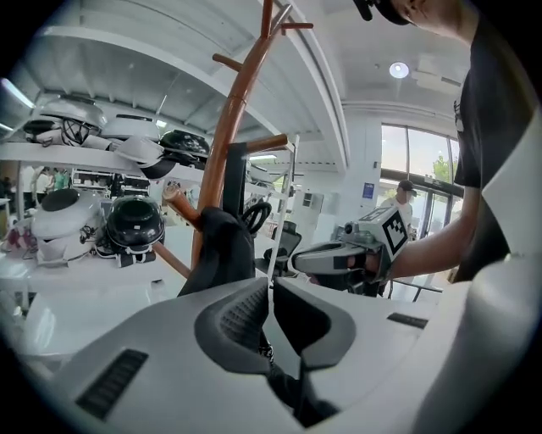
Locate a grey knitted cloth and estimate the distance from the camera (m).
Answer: not in the image
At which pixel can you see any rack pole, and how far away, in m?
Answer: column 233, row 126, 0.17 m
